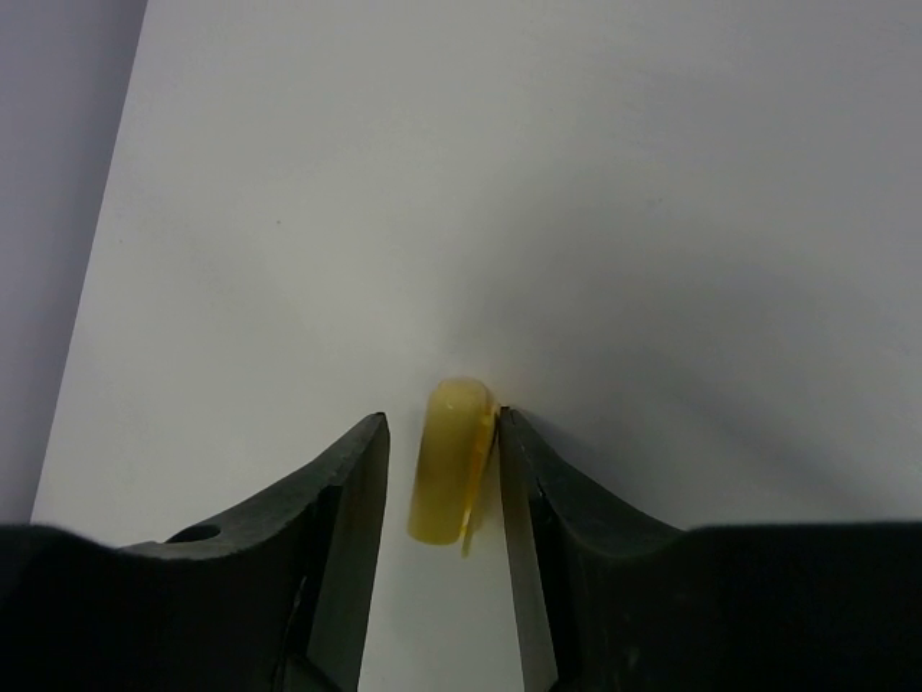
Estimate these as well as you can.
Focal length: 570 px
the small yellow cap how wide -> ~16 mm.
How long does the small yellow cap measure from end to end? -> ~41 mm.
